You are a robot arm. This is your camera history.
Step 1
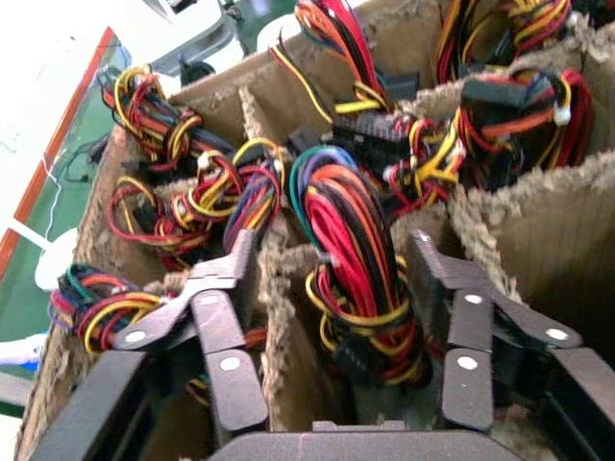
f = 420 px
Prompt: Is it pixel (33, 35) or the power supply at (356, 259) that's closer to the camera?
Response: The power supply at (356, 259)

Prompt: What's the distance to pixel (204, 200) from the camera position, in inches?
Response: 9.2 in

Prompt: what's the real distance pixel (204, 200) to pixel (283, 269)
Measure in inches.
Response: 2.7 in

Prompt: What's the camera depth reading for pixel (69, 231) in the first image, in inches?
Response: 90.0 in

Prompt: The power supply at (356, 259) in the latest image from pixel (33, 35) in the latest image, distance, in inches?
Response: 149.5 in

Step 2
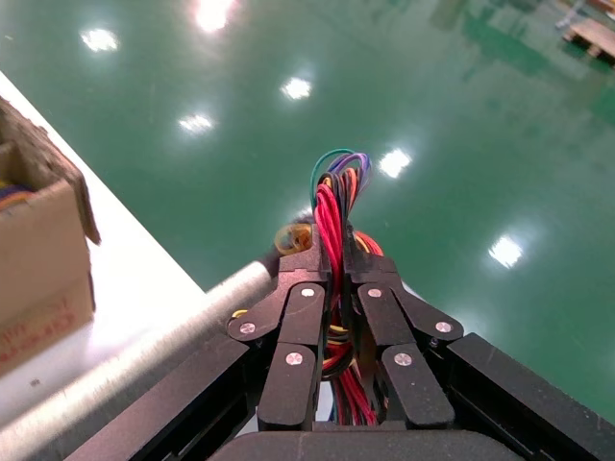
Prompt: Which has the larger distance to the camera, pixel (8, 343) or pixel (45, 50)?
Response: Pixel (45, 50)

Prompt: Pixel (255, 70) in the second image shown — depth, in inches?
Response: 98.0 in

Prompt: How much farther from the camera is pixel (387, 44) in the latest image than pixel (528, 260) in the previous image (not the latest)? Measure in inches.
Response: 124.3 in

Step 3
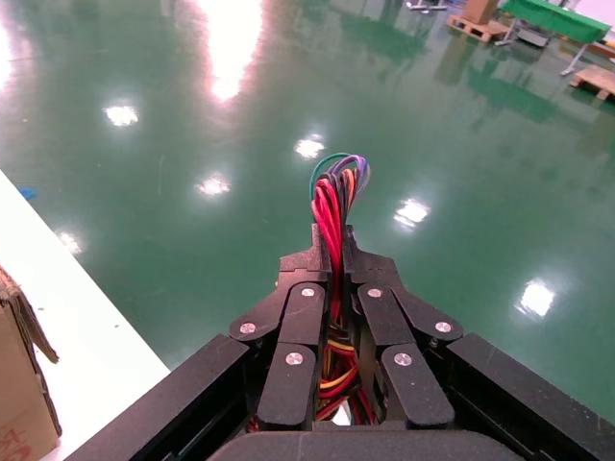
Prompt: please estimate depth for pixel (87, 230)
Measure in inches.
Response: 65.7 in

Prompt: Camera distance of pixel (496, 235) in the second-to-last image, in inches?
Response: 90.0 in

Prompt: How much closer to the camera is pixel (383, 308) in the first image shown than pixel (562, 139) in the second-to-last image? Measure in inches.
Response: 124.8 in

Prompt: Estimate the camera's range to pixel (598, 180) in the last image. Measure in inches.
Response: 131.9 in

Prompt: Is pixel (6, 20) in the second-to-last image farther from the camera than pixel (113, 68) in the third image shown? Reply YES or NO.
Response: NO

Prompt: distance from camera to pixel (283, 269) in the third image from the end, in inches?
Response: 7.7 in

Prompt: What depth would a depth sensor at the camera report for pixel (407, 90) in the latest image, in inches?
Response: 143.6 in

